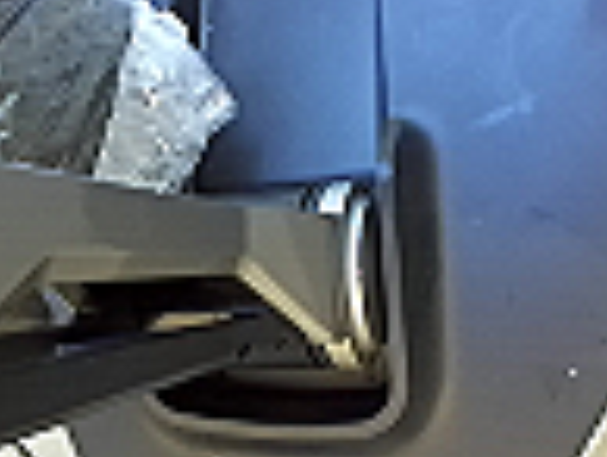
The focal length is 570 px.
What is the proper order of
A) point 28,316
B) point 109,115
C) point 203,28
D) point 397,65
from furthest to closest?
point 203,28 → point 397,65 → point 109,115 → point 28,316

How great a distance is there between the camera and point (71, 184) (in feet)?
0.555

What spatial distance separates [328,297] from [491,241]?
12.8 cm

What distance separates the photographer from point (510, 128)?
378 mm

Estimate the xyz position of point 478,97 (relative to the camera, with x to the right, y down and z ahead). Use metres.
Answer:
(0.123, -0.092, 0.391)

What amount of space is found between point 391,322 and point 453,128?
143mm

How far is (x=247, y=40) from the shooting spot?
20.32 inches

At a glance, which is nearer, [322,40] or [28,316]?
[28,316]

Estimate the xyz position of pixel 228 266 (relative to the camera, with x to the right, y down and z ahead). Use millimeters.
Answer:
(-31, 16, 238)

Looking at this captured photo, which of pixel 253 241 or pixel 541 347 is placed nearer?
pixel 253 241

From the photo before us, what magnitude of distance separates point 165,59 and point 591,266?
0.307 meters

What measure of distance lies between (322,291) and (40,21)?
20.6cm

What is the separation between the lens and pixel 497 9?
1.306ft

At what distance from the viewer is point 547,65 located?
0.377 m

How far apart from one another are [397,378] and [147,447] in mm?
237

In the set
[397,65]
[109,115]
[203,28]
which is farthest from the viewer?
[203,28]

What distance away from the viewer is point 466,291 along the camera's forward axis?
14.45 inches

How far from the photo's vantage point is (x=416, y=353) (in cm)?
37.2

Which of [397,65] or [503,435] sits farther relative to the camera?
[397,65]

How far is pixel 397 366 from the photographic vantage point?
0.364 meters

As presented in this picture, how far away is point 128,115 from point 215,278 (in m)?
0.150

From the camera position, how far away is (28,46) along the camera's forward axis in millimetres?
296

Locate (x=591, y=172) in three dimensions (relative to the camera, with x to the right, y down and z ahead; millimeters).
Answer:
(184, -36, 355)
